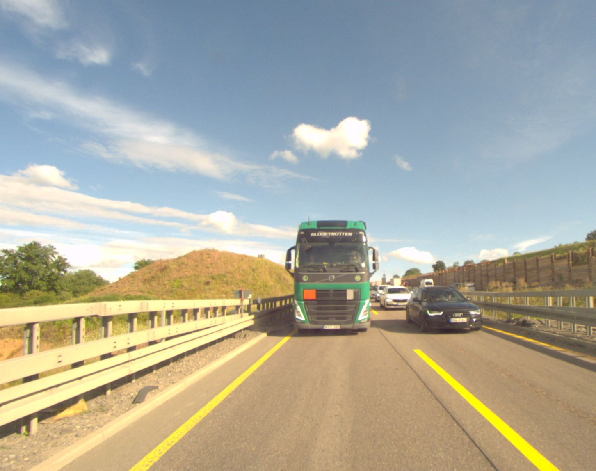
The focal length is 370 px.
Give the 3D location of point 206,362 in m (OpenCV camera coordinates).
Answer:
(-1.97, 2.78, 8.22)

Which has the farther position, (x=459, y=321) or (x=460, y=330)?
(x=460, y=330)

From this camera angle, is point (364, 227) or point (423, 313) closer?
point (423, 313)

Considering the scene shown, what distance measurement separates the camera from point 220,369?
24.7 feet

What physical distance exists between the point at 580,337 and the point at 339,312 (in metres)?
6.68

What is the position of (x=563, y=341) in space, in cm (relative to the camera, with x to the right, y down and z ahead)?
(674, 263, 847)

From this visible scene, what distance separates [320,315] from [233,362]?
3.56 metres

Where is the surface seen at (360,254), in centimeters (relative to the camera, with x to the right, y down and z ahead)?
(224, 69, 1307)

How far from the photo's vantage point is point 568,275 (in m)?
33.9

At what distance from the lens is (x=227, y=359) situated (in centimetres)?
844

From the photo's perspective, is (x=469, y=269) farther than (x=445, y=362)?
Yes

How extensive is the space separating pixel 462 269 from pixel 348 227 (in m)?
62.9

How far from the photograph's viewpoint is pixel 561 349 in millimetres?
8018

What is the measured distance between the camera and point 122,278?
3251 inches

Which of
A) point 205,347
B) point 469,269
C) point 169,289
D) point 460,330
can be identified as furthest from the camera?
point 169,289

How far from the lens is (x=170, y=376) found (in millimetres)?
6910

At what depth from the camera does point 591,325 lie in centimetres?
814

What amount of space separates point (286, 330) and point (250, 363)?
245 inches

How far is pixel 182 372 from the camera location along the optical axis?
7.24 meters

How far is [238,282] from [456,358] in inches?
2808

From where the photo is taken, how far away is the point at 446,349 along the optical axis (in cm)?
882

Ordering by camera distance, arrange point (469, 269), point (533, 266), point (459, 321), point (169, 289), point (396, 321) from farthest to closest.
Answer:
point (169, 289)
point (469, 269)
point (533, 266)
point (396, 321)
point (459, 321)

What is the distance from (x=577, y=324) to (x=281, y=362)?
761 centimetres
